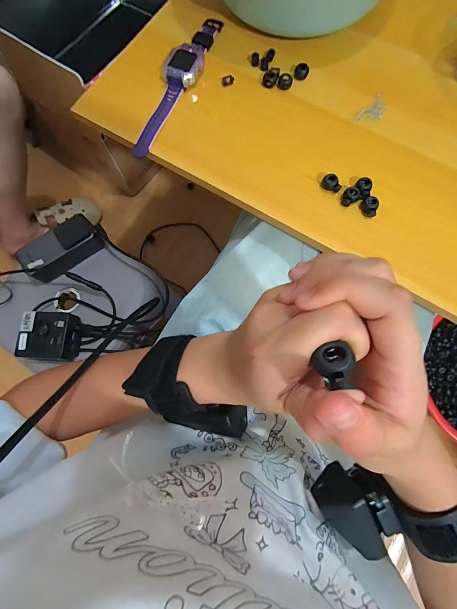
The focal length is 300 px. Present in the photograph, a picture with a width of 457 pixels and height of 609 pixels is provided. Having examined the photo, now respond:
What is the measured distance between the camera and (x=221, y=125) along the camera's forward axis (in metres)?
0.383

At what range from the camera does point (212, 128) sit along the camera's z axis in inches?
15.02

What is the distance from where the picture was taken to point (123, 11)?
85.3 centimetres

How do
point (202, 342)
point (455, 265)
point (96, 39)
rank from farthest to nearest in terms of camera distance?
point (96, 39) > point (455, 265) > point (202, 342)

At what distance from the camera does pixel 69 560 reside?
126 millimetres

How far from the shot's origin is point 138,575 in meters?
0.126

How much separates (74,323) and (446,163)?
556 mm

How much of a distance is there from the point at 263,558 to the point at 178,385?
0.356ft

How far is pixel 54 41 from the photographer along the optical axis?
776 millimetres

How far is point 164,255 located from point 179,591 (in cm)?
81.3

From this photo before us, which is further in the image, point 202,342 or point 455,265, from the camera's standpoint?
point 455,265

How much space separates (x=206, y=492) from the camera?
0.192 m

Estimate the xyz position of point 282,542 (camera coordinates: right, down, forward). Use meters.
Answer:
(0.033, 0.144, 0.185)

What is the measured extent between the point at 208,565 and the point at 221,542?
2.5cm

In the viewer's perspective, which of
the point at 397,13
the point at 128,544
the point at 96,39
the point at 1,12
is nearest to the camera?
the point at 128,544

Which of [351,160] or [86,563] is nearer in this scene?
[86,563]

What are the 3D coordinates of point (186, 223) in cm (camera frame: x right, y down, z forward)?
(-12.3, -23.9, 89.0)

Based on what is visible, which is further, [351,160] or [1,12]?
[1,12]

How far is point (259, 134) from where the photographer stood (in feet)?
1.242

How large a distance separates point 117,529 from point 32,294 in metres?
0.526

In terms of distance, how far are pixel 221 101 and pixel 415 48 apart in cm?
25.7

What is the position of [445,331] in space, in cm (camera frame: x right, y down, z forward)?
(48.4, 6.0, 67.6)

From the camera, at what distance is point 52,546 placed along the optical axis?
0.428ft
